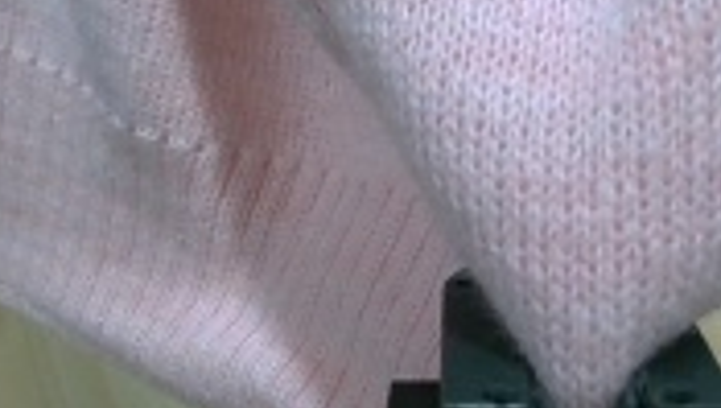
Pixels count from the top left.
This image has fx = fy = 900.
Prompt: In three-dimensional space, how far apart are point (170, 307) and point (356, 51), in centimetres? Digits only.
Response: 9.2

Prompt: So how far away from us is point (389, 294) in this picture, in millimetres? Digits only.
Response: 144

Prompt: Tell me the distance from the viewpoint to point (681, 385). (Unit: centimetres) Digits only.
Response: 7.7

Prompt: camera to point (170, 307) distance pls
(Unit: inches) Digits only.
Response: 6.6

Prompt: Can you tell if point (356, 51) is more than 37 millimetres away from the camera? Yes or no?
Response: Yes

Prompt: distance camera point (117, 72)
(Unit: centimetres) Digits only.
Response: 14.3

